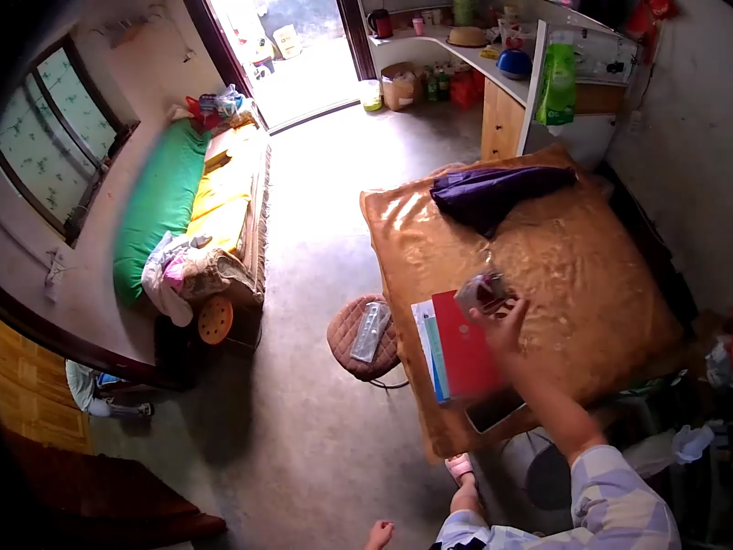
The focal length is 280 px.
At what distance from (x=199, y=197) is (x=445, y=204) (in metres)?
2.099

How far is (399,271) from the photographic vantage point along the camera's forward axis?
2.551ft

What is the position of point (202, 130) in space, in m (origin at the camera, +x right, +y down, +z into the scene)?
(-1.731, -1.439, 2.245)

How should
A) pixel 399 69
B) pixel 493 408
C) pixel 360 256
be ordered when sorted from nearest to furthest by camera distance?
1. pixel 493 408
2. pixel 360 256
3. pixel 399 69

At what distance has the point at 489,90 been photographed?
4.144 feet

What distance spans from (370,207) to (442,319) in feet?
1.580

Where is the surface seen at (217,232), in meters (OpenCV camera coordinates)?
(-1.000, -0.278, 1.672)

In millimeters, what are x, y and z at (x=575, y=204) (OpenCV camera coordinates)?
(732, -255, 780)

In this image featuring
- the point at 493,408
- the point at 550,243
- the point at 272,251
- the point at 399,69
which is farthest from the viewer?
the point at 399,69

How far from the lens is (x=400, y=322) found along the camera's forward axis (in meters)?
0.713

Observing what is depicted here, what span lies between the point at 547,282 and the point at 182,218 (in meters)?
2.316

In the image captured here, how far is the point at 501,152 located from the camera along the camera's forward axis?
55.74 inches

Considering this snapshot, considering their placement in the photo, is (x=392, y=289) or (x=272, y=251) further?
(x=272, y=251)

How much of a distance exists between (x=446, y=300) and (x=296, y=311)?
4.208 feet

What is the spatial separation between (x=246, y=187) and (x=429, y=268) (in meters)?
1.723

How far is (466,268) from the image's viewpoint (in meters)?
0.731

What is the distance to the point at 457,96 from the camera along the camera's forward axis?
9.083 feet

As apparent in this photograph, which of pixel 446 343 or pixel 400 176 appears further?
pixel 400 176

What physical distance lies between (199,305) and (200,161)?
1514 mm

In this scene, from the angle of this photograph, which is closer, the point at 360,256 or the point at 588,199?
the point at 588,199

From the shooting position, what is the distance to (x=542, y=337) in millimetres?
599

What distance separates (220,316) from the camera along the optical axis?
4.822 ft

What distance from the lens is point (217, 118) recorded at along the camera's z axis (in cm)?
223.4
